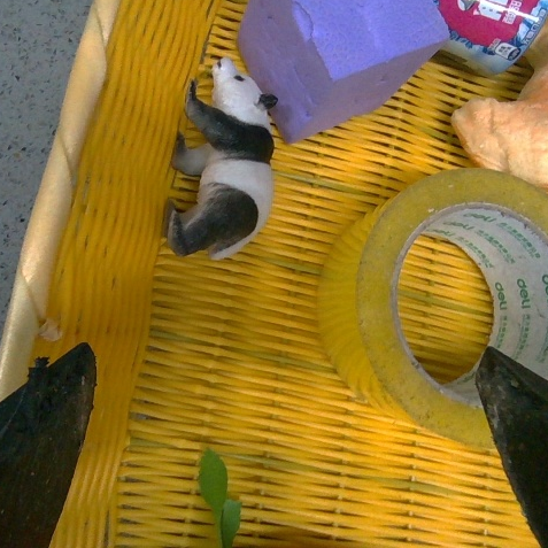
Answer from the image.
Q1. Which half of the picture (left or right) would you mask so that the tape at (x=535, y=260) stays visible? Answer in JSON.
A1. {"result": "left"}

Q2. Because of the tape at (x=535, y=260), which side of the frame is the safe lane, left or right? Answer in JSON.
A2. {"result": "left"}

